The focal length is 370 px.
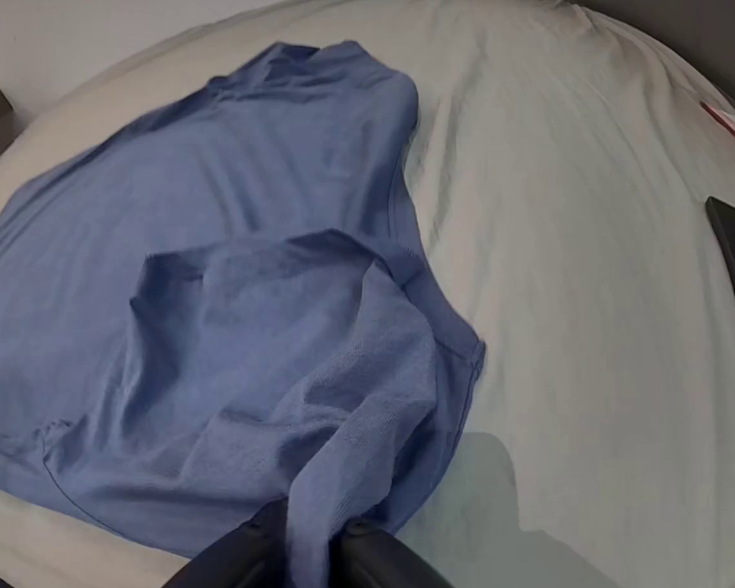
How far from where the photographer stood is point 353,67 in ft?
1.30

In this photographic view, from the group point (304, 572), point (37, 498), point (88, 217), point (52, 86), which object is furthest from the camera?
point (52, 86)

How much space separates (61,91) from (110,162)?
140.4cm

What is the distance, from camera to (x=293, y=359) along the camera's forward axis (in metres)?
0.17

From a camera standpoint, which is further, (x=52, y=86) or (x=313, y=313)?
(x=52, y=86)

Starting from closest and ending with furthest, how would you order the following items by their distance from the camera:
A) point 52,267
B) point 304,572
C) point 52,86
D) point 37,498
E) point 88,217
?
point 304,572
point 37,498
point 52,267
point 88,217
point 52,86

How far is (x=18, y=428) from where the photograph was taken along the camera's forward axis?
171mm

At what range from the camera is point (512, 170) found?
25.9cm

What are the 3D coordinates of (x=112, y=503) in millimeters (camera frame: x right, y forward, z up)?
(-130, 136, -106)

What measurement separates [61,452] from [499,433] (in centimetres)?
24.7

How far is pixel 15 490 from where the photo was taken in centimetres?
14.5

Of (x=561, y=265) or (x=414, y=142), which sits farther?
(x=414, y=142)

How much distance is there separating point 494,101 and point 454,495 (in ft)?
1.14

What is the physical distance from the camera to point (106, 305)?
0.740 ft

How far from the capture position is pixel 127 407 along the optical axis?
0.17 meters

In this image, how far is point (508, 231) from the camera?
0.22m

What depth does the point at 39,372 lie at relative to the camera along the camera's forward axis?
0.20 m

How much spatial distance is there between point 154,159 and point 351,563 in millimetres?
427

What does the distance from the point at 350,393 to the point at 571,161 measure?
0.850 feet

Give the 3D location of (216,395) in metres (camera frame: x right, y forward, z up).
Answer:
(-0.076, 0.171, -0.051)

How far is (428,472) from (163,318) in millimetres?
176

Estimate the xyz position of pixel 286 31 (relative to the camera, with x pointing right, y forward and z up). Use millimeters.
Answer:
(-144, 645, 561)
